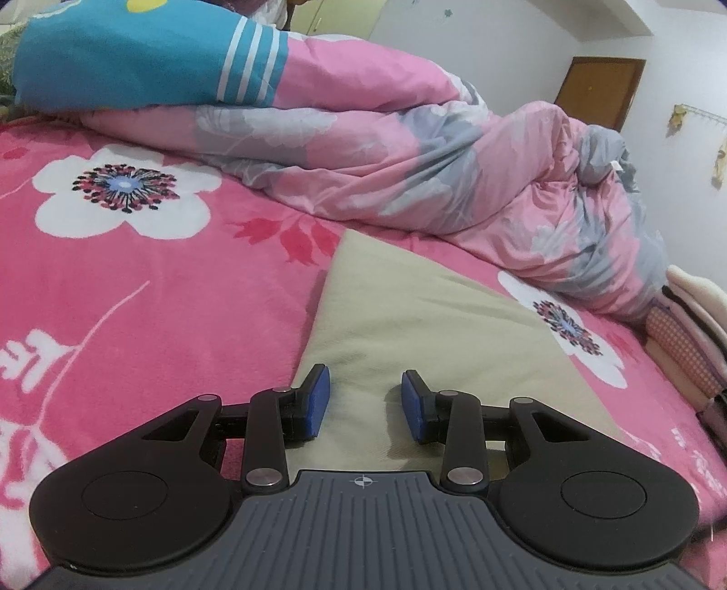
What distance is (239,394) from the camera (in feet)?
0.484

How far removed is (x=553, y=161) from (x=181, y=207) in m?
0.654

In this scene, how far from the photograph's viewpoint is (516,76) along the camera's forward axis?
1991 millimetres

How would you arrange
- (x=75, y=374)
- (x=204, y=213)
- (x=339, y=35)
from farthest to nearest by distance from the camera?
1. (x=339, y=35)
2. (x=204, y=213)
3. (x=75, y=374)

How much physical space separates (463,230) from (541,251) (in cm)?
13.5

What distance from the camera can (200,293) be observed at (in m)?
0.199

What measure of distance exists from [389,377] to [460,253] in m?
0.359

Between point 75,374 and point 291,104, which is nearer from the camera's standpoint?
point 75,374

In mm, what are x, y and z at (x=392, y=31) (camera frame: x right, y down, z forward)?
(184, -1778, 1744)

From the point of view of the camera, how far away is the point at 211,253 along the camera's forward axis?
0.243 m

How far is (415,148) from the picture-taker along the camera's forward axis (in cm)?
40.8

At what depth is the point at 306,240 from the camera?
0.331m

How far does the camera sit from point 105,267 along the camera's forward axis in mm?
174

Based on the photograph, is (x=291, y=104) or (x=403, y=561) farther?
(x=291, y=104)

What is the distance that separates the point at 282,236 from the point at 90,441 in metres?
0.256

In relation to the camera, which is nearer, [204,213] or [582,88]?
[204,213]

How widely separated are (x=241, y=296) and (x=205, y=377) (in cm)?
7.9

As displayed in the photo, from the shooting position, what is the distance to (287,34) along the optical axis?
35.7 centimetres

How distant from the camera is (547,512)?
0.147ft

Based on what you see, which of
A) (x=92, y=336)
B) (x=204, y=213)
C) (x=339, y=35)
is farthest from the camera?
(x=339, y=35)

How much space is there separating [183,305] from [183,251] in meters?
0.068

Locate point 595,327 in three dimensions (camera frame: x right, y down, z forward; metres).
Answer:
(0.408, 0.049, 0.507)

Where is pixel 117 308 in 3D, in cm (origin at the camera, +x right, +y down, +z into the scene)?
(-13.6, 0.5, 15.3)
